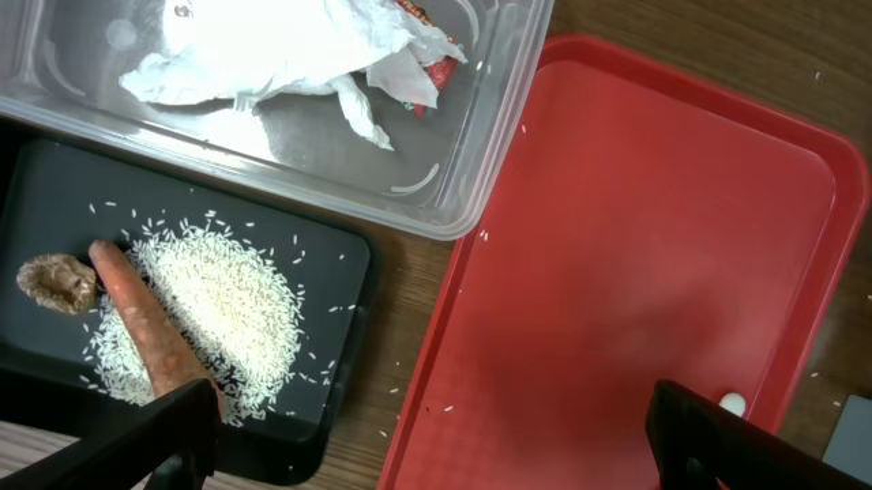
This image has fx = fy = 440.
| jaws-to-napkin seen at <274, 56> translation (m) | left by 0.104; up by 0.057; forward by 0.236 |
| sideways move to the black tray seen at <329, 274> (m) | left by 0.079 |
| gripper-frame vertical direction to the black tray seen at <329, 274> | down |
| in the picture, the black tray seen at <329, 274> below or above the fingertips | above |
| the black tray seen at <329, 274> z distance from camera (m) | 0.323 |
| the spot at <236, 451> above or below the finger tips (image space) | below |
